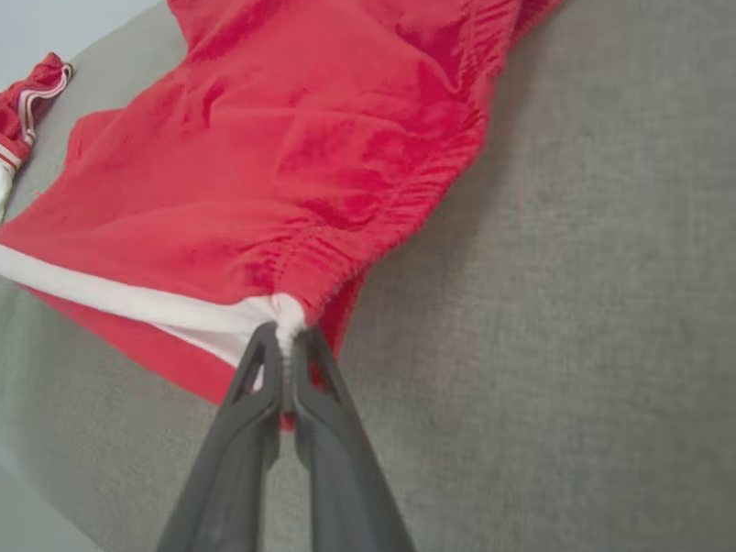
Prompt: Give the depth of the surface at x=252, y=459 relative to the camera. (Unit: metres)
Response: around 0.068 metres

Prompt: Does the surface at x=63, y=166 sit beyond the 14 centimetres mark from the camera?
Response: yes

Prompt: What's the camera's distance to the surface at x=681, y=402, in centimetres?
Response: around 11.0 centimetres

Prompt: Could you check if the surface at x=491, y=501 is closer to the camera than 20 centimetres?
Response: yes

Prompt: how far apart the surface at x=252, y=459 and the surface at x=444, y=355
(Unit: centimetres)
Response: around 8.3 centimetres

